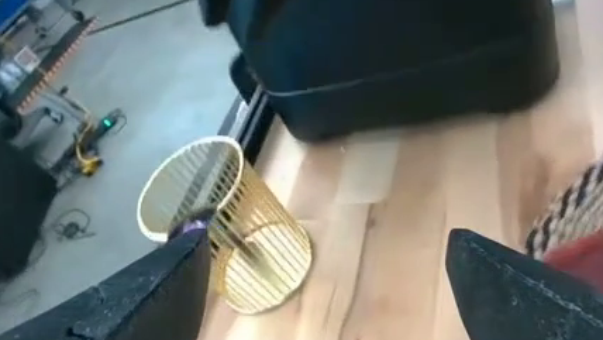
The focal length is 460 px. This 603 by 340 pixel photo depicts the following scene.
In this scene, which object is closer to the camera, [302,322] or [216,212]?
[216,212]

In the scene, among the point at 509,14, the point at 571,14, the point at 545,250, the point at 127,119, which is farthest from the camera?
the point at 127,119

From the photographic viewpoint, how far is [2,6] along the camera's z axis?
12.661ft

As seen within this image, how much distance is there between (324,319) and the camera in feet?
0.975

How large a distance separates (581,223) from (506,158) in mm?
69

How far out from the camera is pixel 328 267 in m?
0.322

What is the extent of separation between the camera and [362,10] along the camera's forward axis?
0.975ft

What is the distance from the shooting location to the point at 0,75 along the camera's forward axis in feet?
10.928

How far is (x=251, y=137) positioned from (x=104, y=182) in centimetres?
204.1

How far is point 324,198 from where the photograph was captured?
0.365m

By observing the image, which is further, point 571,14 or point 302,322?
point 571,14

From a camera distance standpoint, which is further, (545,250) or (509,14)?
(509,14)

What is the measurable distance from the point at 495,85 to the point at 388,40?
0.083 meters

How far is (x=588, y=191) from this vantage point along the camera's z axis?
268 millimetres

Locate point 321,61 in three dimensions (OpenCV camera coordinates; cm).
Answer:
(1.5, -7.9, 33.4)

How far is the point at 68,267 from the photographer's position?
6.311ft

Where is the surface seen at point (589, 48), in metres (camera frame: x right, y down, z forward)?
(0.214, -0.090, 0.343)

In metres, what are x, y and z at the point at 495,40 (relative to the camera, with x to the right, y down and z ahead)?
(0.125, -0.083, 0.296)

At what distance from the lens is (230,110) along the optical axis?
2.138m

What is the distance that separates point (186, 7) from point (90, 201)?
1.782 meters

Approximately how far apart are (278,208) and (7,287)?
7.311 ft

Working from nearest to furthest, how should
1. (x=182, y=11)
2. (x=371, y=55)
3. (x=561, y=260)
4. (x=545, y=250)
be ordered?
(x=561, y=260) < (x=545, y=250) < (x=371, y=55) < (x=182, y=11)

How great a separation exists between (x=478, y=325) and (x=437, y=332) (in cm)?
18.3
